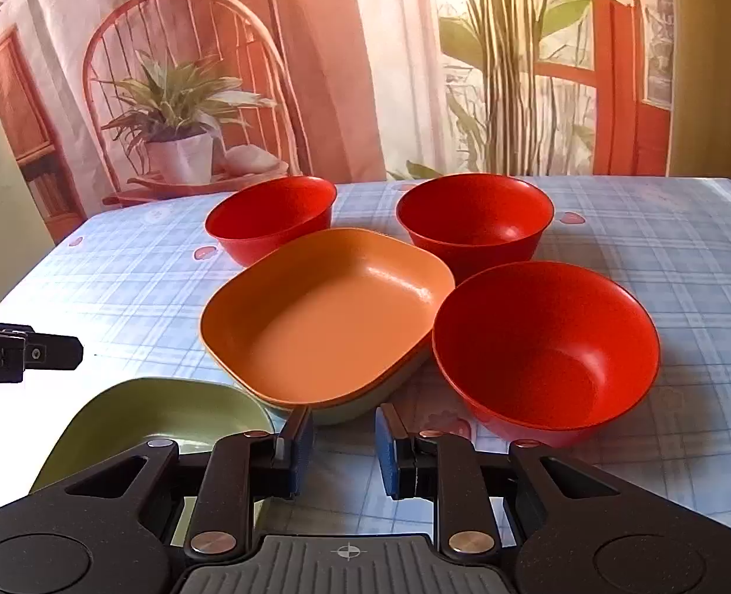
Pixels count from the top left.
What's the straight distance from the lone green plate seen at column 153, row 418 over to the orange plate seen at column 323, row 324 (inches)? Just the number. 5
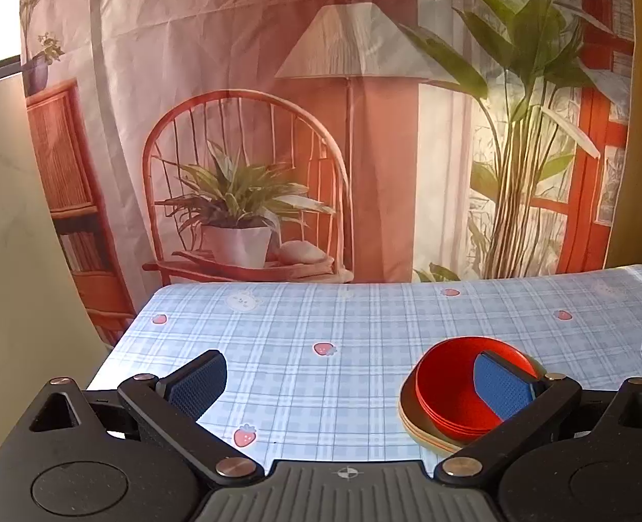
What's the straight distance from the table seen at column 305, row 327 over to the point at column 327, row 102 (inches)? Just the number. 13
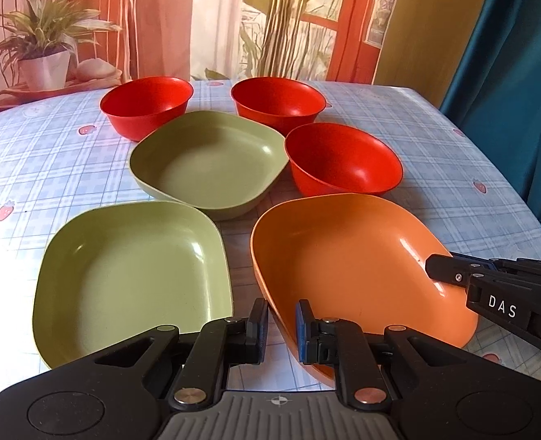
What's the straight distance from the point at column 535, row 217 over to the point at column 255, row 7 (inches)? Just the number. 23
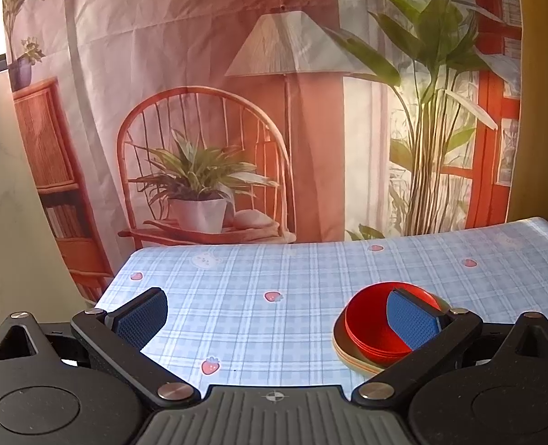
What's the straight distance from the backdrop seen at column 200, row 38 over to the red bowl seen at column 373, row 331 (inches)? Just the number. 21
